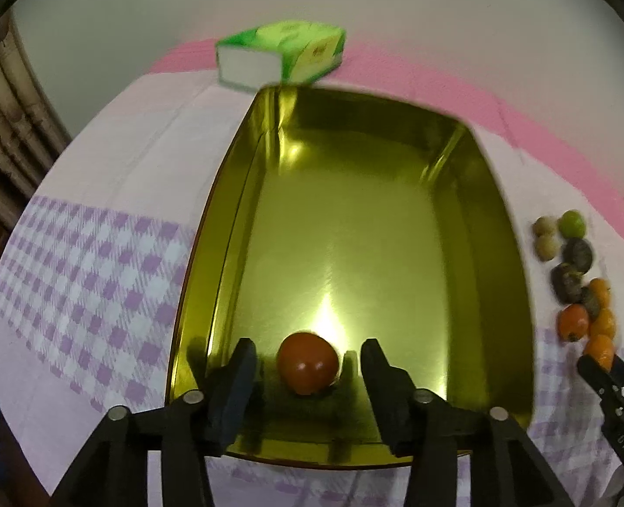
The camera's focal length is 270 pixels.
1. What's the depth of the tomato located at (307, 361) in this frame?
A) 0.021 m
B) 0.036 m
C) 0.113 m
D) 0.064 m
C
2. Compute the depth of the spot at (292, 488) in camera coordinates.
A) 0.103 m
B) 0.248 m
C) 0.159 m
D) 0.385 m
A
3. Say the depth of the spot at (197, 104).
A) 0.241 m
B) 0.116 m
C) 0.504 m
D) 1.053 m
A
4. I'd like to know how much farther the spot at (178, 142) is than the spot at (389, 263) from where the camera is.
A) 0.043 m
B) 0.027 m
A
5. Estimate depth: the spot at (223, 212).
A) 0.202 m
B) 0.410 m
C) 0.288 m
D) 0.142 m
D
6. For this image, determine the depth of the spot at (265, 144).
A) 0.205 m
B) 0.139 m
C) 0.301 m
A
